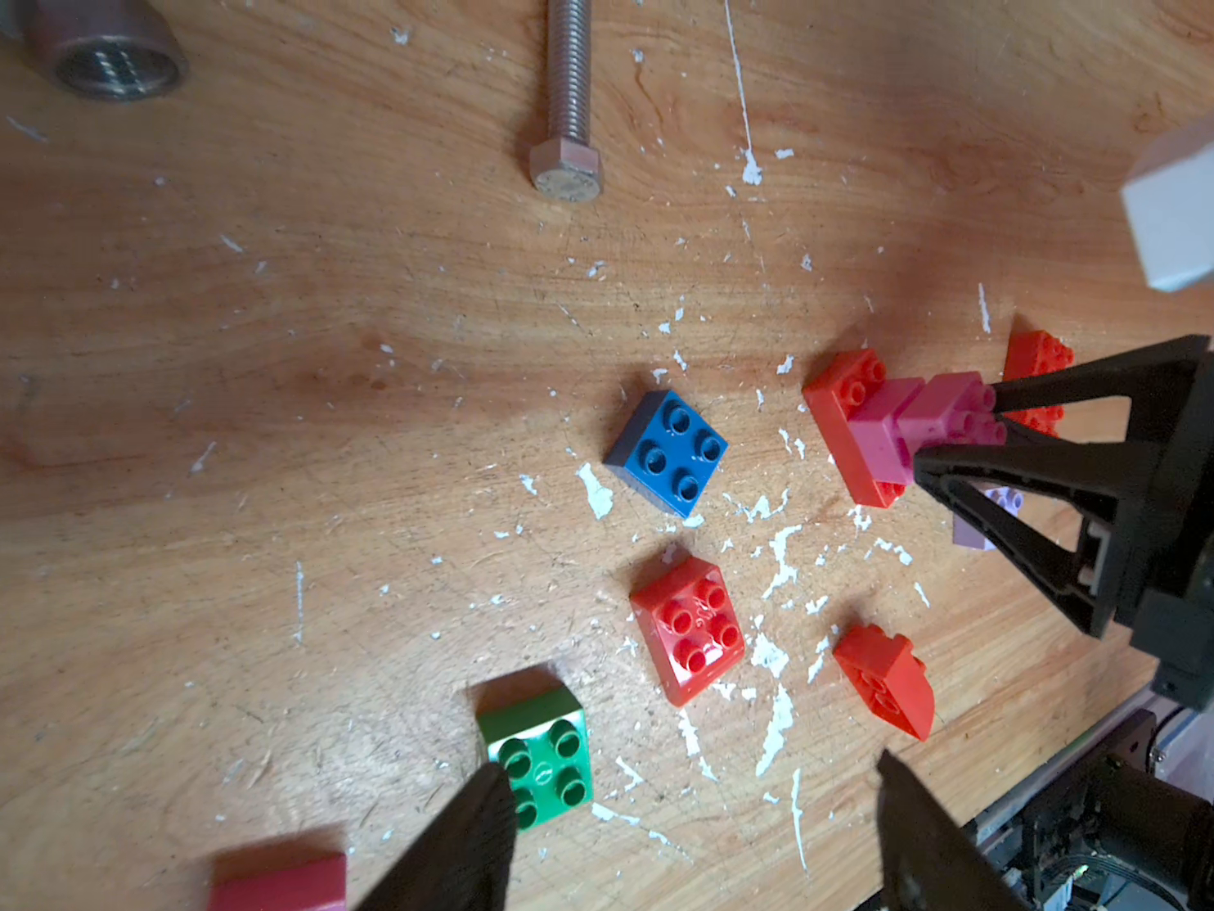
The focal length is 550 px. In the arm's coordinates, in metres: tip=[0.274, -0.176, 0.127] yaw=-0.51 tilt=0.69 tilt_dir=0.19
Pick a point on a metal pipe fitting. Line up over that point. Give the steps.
Metal pipe fitting: pixel (101, 46)
Spot straight below the gripper: (512, 621)
Error right in the picture ≈ -0.090 m
Error up in the picture ≈ 0.135 m
Picture right, in the arm's axes = (cos(yaw), sin(yaw)) = (cos(-0.51), sin(-0.51)) = (0.873, -0.488)
Picture up, in the arm's axes = (-sin(yaw), cos(yaw)) = (0.488, 0.873)
Move = error right × picture right + error up × picture up = -0.090 × (0.873, -0.488) + 0.135 × (0.488, 0.873) = (-0.013, 0.162) m
Target = tip + move = (0.274, -0.176) + (-0.013, 0.162) = (0.261, -0.014) m
Length of the move = √((-0.013)² + 0.162²) = 0.163 m
Lined up before moving (within 0.02 m)? 0.163 ≥ 0.02, so no
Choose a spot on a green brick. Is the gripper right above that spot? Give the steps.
Green brick: pixel (538, 734)
Spot straight below the gripper: (512, 621)
Error right in the picture ≈ 0.002 m
Error up in the picture ≈ -0.030 m
Picture right, in the arm's axes = (cos(yaw), sin(yaw)) = (cos(-0.51), sin(-0.51)) = (0.873, -0.488)
Picture up, in the arm's axes = (-sin(yaw), cos(yaw)) = (0.488, 0.873)
Move = error right × picture right + error up × picture up = 0.002 × (0.873, -0.488) + (-0.030) × (0.488, 0.873) = (-0.013, -0.027) m
Target = tip + move = (0.274, -0.176) + (-0.013, -0.027) = (0.261, -0.203) m
Length of the move = √((-0.013)² + (-0.027)²) = 0.030 m
Lined up (within 0.02 m)? 0.030 ≥ 0.02, so no
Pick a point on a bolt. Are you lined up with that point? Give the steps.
Bolt: pixel (565, 165)
Spot straight below the gripper: (512, 621)
Error right in the picture ≈ 0.011 m
Error up in the picture ≈ 0.136 m
Picture right, in the arm's axes = (cos(yaw), sin(yaw)) = (cos(-0.51), sin(-0.51)) = (0.873, -0.488)
Picture up, in the arm's axes = (-sin(yaw), cos(yaw)) = (0.488, 0.873)
Move = error right × picture right + error up × picture up = 0.011 × (0.873, -0.488) + 0.136 × (0.488, 0.873) = (0.076, 0.113) m
Target = tip + move = (0.274, -0.176) + (0.076, 0.113) = (0.350, -0.063) m
Length of the move = √(0.076² + 0.113²) = 0.136 m
Lined up (within 0.02 m)? 0.136 ≥ 0.02, so no
